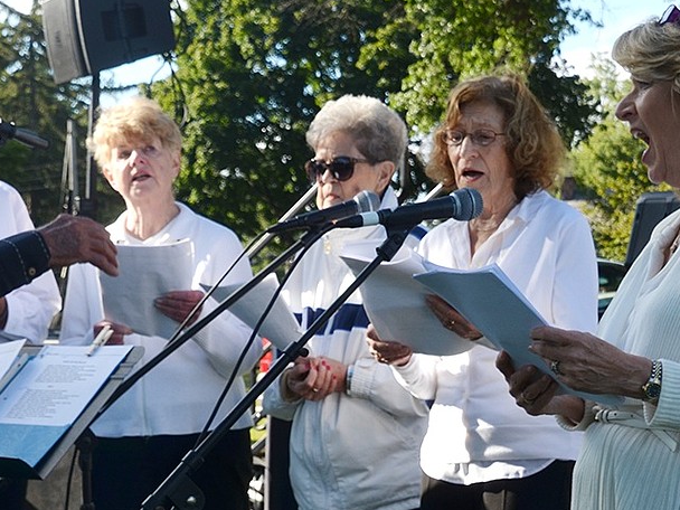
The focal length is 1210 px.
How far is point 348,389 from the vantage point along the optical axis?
13.2ft

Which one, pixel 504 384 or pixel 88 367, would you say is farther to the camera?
pixel 504 384

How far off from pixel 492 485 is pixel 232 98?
27.0 metres

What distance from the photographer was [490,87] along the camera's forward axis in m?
3.93

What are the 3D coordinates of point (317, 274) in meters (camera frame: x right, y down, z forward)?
(-0.08, 0.07, 4.32)

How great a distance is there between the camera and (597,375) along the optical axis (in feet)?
7.34

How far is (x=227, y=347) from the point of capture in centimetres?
415

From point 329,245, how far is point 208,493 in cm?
97

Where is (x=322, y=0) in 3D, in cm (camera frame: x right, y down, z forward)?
(-35, -510, 2426)

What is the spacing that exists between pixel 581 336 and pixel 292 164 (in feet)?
88.7

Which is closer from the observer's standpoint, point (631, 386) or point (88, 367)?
point (631, 386)

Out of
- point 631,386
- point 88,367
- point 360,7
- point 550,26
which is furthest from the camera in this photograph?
point 360,7

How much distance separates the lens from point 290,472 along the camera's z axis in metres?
4.20

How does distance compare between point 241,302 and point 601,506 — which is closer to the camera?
point 601,506

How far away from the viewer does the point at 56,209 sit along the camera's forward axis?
33941 mm

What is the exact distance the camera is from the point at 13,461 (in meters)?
2.69

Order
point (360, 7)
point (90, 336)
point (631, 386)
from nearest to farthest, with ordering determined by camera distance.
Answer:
point (631, 386)
point (90, 336)
point (360, 7)

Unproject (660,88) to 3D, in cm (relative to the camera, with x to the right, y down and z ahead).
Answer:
(65, -34, 252)

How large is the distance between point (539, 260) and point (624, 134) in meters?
38.9

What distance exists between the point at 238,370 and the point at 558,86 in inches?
872

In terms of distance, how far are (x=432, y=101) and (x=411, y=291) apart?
16.2 m

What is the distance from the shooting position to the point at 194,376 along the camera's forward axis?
13.9 ft

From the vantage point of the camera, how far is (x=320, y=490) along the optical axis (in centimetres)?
402
